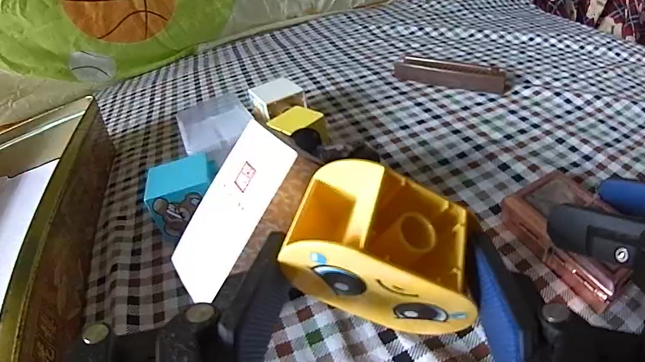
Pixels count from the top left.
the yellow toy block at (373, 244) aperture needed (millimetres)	52
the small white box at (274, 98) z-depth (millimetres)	254
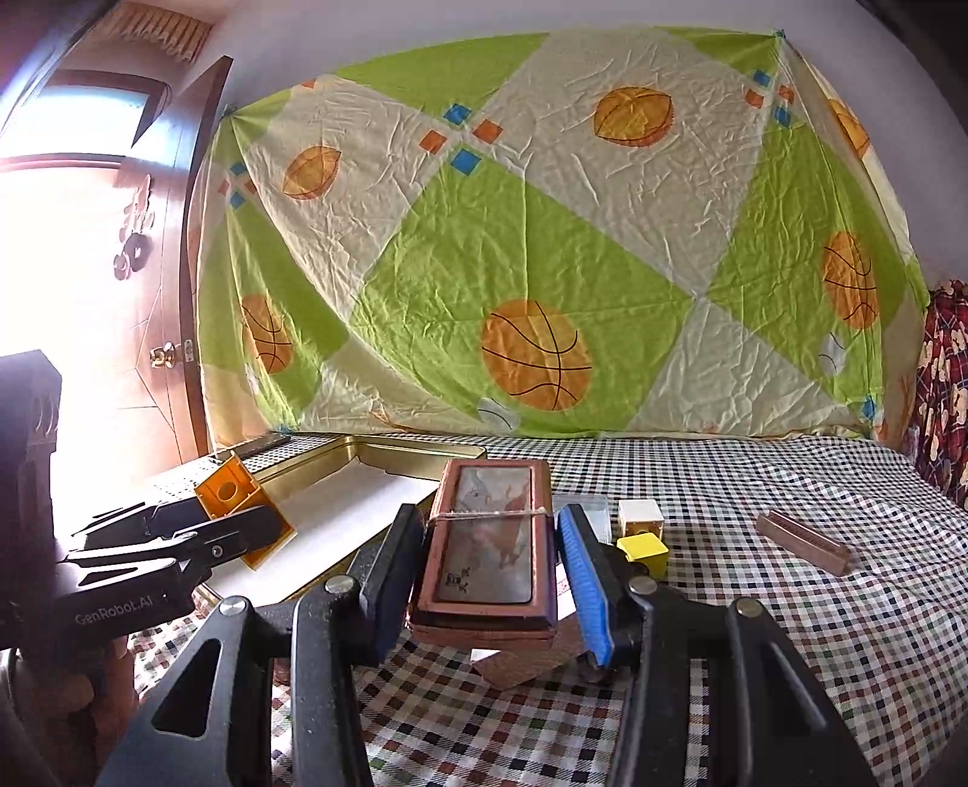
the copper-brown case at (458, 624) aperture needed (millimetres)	39
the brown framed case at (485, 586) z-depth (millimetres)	98
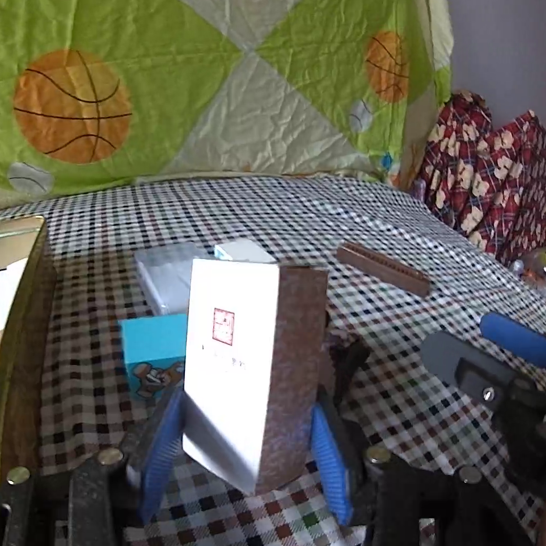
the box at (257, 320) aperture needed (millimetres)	44
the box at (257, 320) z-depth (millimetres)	87
